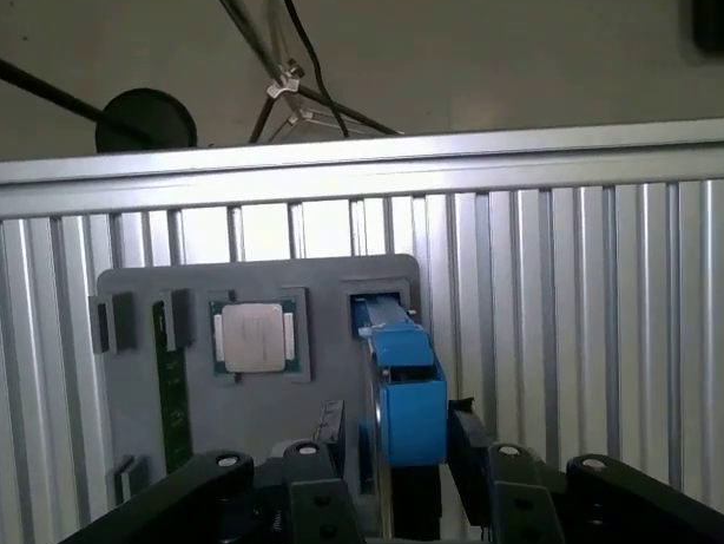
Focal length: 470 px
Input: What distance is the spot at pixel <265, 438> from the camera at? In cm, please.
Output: about 29.3 centimeters
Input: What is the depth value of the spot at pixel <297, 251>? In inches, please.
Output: about 11.8 inches
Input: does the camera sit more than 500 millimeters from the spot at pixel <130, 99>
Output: yes
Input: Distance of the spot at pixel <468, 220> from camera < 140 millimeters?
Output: no
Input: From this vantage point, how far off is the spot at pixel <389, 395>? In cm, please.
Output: about 14.2 centimeters
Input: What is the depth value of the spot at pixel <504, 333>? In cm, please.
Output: about 29.9 centimeters
